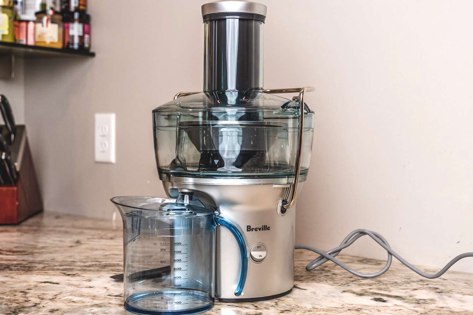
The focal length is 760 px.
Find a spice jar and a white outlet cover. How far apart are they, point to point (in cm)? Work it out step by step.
Spice jar: pixel (49, 29), depth ≈ 166.0 cm
White outlet cover: pixel (105, 138), depth ≈ 172.3 cm
Difference in the image plane ≈ 26.1 cm
Depth difference = 172.3 − 166.0 = 6.3 cm
Straight-line distance = √(difference in the image plane² + depth difference²) = √(26.1² + 6.3²) = 26.8 cm
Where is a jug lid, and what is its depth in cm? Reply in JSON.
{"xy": [162, 206], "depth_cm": 103.7}
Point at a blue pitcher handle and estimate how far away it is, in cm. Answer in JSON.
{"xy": [241, 245], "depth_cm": 103.0}
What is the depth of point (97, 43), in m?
1.73
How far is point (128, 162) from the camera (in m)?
1.68
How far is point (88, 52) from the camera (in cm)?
172.3
